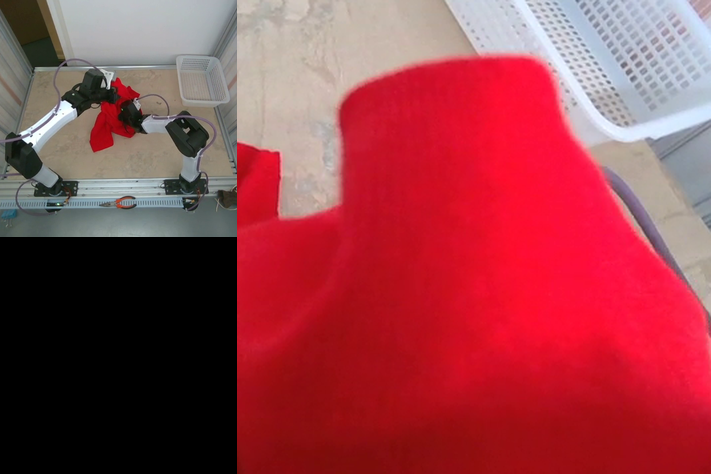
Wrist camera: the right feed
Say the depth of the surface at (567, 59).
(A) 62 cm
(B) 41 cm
(A) 62 cm
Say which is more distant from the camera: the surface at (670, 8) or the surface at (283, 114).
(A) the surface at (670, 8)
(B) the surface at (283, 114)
(A) the surface at (670, 8)
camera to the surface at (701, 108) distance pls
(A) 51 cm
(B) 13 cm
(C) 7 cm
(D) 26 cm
(A) 51 cm
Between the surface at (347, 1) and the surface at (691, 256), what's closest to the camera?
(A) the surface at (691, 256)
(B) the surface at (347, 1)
(B) the surface at (347, 1)
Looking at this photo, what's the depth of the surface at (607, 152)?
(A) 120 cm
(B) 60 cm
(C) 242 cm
(B) 60 cm
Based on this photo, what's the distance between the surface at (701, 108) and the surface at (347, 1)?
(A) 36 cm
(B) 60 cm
(A) 36 cm
